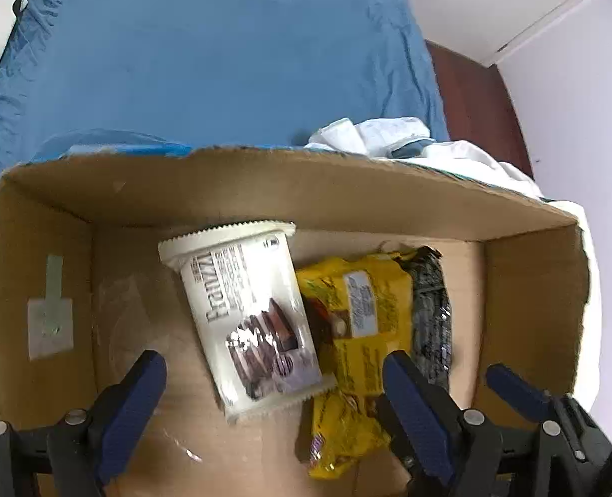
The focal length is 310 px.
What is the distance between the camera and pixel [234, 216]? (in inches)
Approximately 6.8 inches

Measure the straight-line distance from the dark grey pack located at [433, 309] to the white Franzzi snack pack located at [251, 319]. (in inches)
Approximately 4.8 inches

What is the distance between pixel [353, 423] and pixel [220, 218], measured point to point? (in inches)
Approximately 6.2 inches

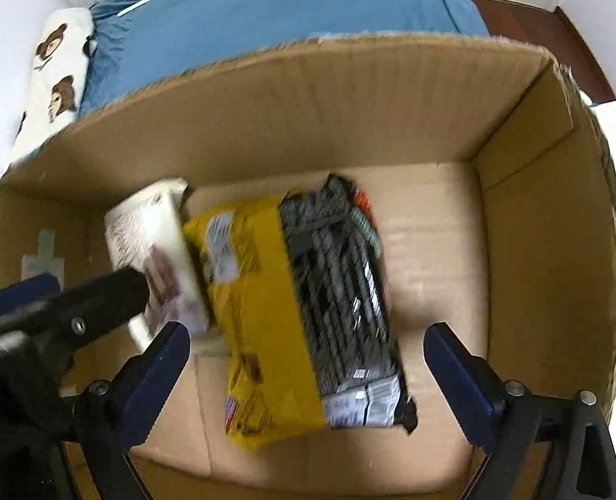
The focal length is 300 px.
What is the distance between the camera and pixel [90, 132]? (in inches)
Approximately 4.6 inches

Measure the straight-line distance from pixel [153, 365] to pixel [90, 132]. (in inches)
Approximately 4.9 inches

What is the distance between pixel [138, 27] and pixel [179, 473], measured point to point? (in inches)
Approximately 44.8 inches

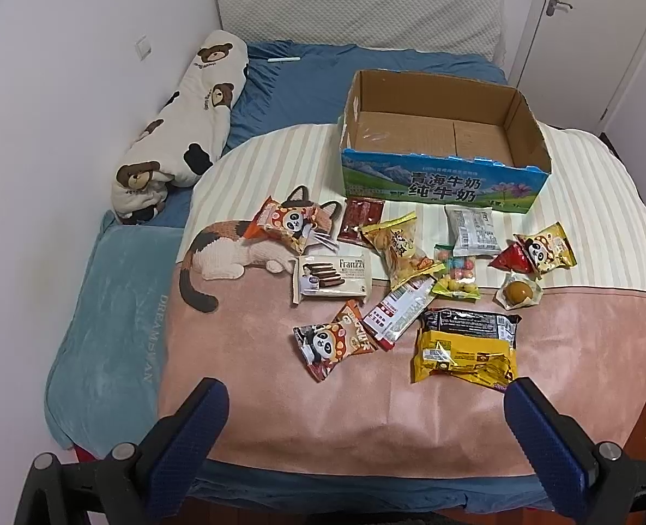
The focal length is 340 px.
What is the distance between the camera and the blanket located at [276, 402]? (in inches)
Approximately 17.1 inches

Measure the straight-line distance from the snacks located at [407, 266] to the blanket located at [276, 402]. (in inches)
Approximately 10.7 inches

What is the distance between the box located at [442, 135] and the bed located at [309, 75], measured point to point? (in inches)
Approximately 41.7 inches

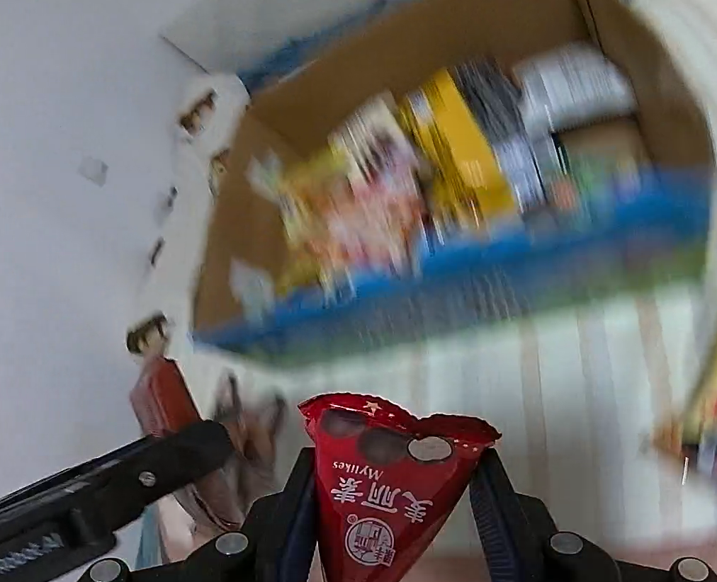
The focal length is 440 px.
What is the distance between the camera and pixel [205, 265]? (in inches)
Approximately 15.4 inches

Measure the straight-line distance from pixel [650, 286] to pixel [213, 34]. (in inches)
Approximately 71.2 inches

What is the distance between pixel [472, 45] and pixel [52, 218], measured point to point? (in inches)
Approximately 52.3 inches

